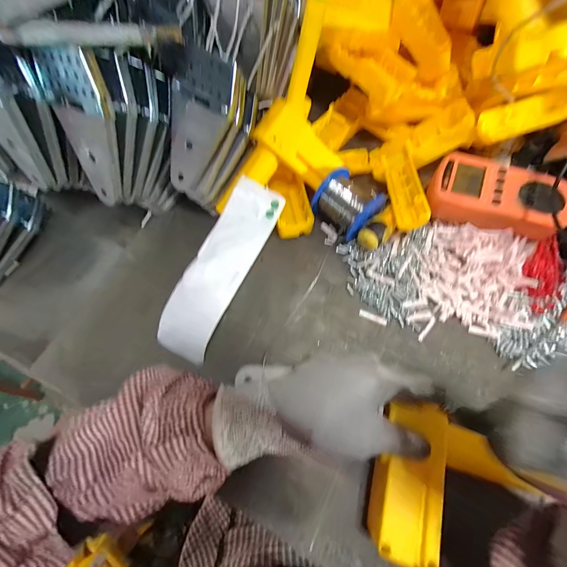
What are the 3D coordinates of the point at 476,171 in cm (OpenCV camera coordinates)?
(20.7, -12.0, 30.2)

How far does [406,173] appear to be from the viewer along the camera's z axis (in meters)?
0.35

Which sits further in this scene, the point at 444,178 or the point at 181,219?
the point at 181,219

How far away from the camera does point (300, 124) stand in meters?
0.33

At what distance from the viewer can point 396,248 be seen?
334 millimetres

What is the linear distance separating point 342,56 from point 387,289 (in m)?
0.29

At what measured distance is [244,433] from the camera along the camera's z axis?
0.621ft

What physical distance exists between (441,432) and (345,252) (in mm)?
204

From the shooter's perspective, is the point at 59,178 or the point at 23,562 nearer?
the point at 23,562

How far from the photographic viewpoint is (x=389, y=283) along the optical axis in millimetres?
326

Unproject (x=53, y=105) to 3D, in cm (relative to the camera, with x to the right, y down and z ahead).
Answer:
(-21.6, -16.7, 26.3)

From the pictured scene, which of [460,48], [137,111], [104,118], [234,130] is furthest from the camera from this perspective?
[460,48]

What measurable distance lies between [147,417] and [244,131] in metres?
0.30

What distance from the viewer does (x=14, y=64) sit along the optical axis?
243 mm

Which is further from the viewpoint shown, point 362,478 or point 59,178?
point 59,178

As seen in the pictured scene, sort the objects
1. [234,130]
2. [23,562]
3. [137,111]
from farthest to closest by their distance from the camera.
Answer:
1. [234,130]
2. [137,111]
3. [23,562]

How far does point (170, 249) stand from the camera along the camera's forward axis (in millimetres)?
405

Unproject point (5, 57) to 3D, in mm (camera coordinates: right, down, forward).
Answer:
(-237, -193, 239)

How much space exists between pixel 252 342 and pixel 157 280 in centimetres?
19.2

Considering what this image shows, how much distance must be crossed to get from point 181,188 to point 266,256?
130 mm

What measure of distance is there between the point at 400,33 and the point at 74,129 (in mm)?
373

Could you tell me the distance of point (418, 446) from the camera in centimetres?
21.6

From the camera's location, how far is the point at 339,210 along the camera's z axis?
0.32 meters
